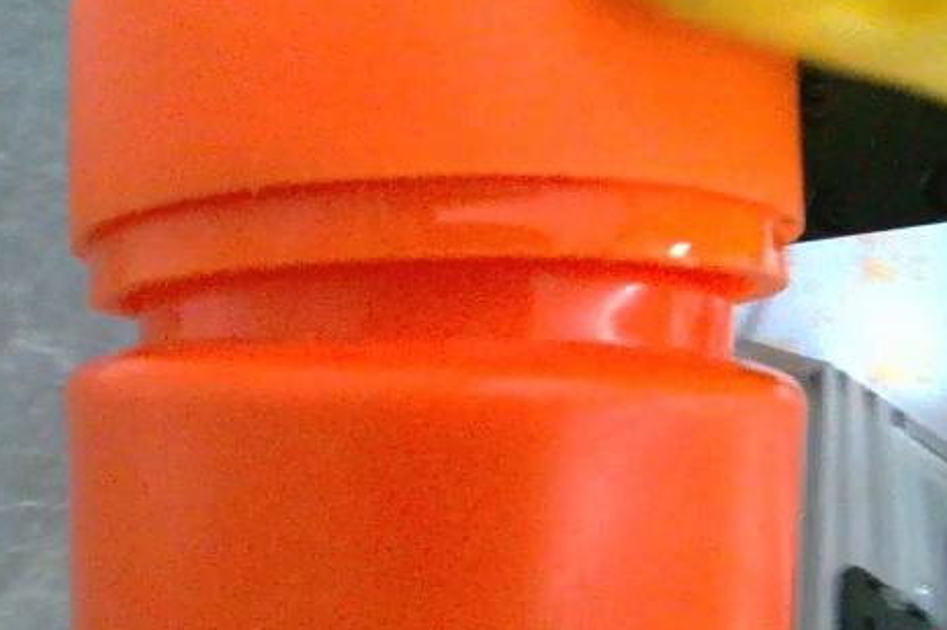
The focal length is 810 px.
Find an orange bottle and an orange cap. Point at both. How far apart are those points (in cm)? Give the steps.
Orange bottle: pixel (436, 473), depth ≈ 4.5 cm
Orange cap: pixel (250, 62), depth ≈ 4.6 cm
Gap across the image ≈ 2.6 cm
Depth gap = 4.6 - 4.5 = 0.1 cm
Distance = √(gap across the image² + depth gap²) = √(2.6² + 0.1²) = 2.6 cm
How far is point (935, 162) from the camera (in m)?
0.103
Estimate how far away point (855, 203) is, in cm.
11.5
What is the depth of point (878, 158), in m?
0.108
